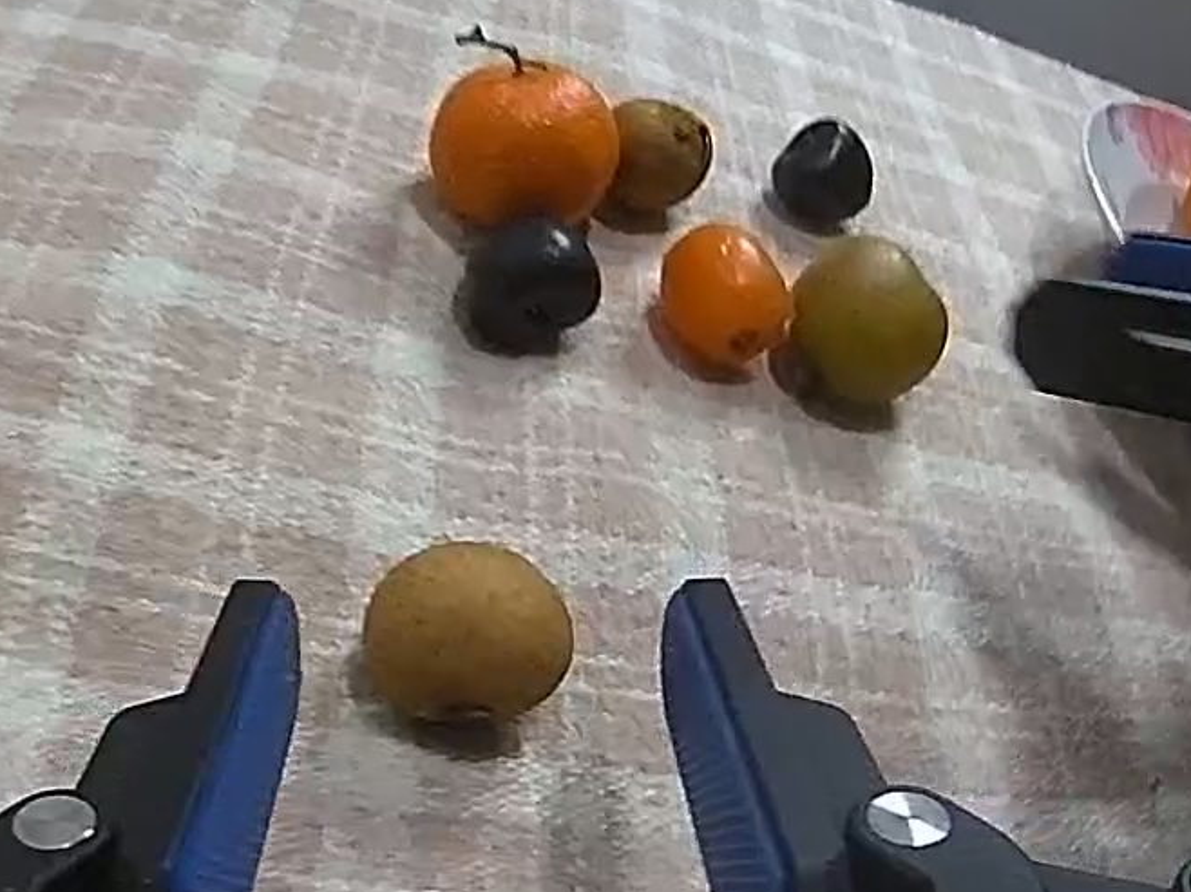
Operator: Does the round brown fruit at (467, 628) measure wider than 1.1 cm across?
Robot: Yep
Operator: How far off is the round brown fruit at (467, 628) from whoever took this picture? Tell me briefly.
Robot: The round brown fruit at (467, 628) sits 13.4 cm from the camera.
